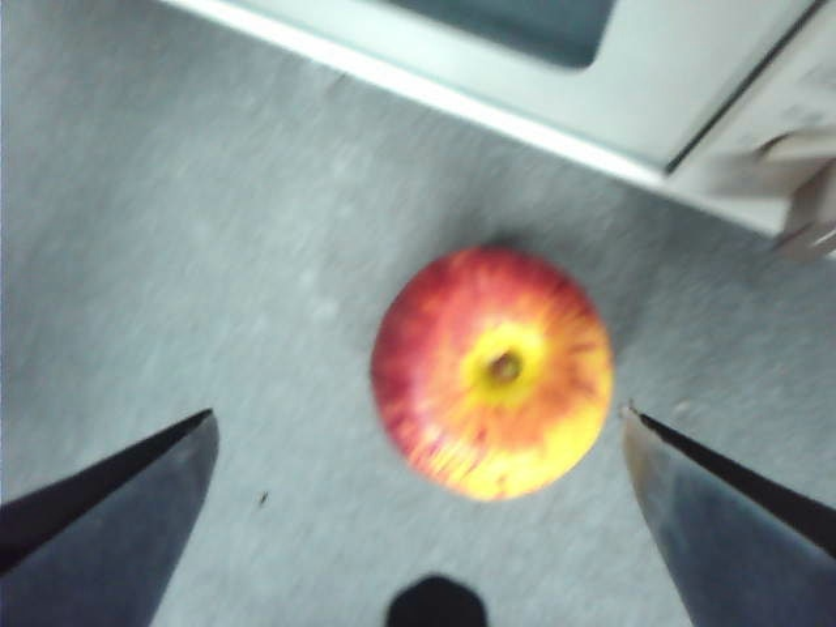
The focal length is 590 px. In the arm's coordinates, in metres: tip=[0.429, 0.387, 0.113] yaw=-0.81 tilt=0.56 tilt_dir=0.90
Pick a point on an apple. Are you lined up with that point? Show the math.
Apple: at (493, 372)
Going straight down, the gripper lands at: (434, 424)
Gap right in the image ≈ 0.015 m
Gap up in the image ≈ 0.015 m
Image right, in the arm's axes = (cos(yaw), sin(yaw)) = (cos(-0.81), sin(-0.81)) = (0.689, -0.724)
Image up, in the arm's axes = (-sin(yaw), cos(yaw)) = (0.724, 0.689)
Move = gap right × image right + gap up × image up = 0.015 × (0.689, -0.724) + 0.015 × (0.724, 0.689) = (0.021, -0.001) m
New position = tip + move = (0.429, 0.387) + (0.021, -0.001) = (0.450, 0.386) m
Length of the move = √(0.021² + (-0.001)²) = 0.021 m
Lined up (within 0.02 m)? 0.021 ≥ 0.02, so no
